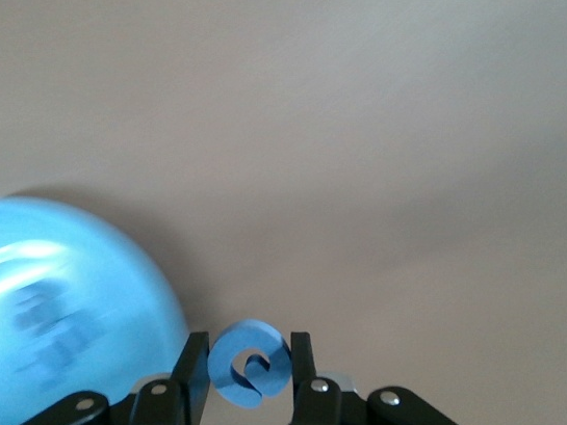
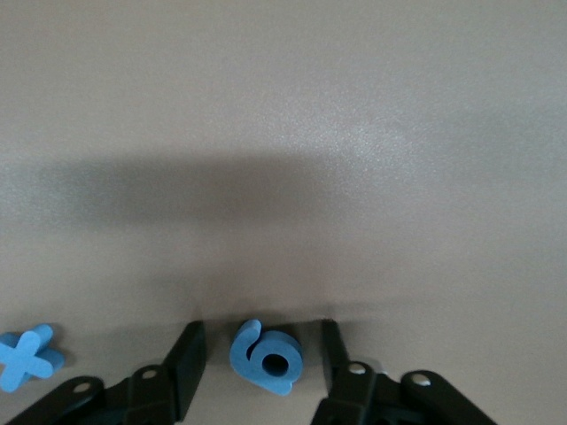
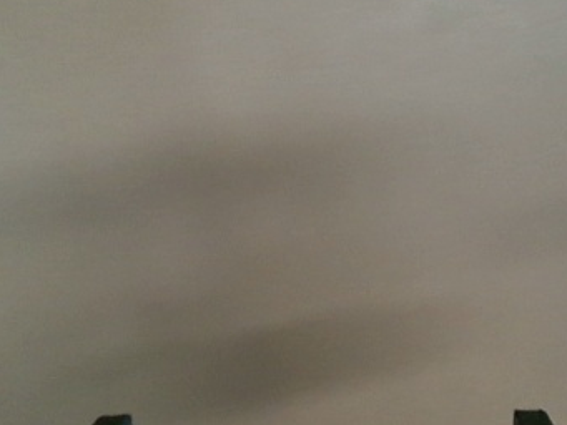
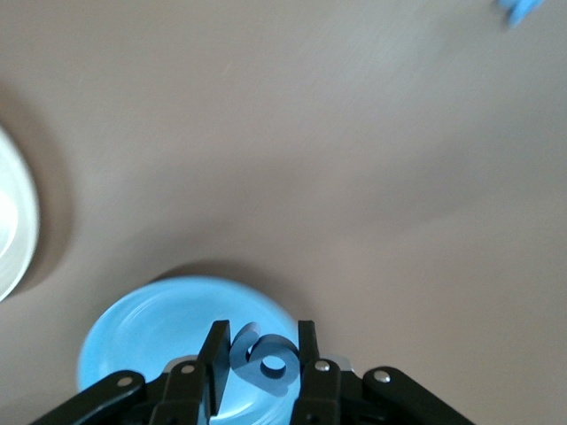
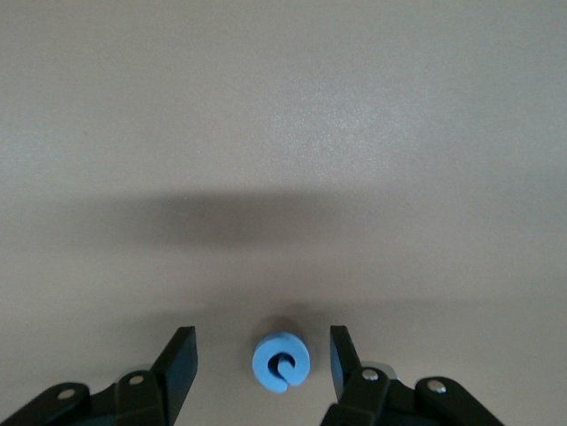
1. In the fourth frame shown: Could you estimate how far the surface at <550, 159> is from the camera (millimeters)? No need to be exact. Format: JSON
{"estimate_mm": 274}
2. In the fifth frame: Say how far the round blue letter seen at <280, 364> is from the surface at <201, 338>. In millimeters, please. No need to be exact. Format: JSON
{"estimate_mm": 47}
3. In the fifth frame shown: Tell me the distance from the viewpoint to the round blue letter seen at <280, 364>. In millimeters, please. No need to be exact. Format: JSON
{"estimate_mm": 191}
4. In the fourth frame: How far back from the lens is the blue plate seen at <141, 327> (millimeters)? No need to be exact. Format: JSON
{"estimate_mm": 294}
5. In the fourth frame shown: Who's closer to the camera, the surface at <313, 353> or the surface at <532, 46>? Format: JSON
{"estimate": "surface at <313, 353>"}
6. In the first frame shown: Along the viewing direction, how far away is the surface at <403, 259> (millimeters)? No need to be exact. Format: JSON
{"estimate_mm": 258}
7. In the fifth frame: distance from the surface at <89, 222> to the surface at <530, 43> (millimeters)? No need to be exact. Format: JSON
{"estimate_mm": 248}
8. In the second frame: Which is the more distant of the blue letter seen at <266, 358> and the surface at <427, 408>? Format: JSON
{"estimate": "blue letter seen at <266, 358>"}
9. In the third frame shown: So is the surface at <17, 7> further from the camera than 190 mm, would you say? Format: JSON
{"estimate": true}
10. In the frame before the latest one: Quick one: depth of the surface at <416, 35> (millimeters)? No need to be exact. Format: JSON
{"estimate_mm": 251}
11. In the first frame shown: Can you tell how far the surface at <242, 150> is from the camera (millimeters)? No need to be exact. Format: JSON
{"estimate_mm": 246}
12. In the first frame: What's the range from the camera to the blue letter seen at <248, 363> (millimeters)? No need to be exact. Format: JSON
{"estimate_mm": 151}
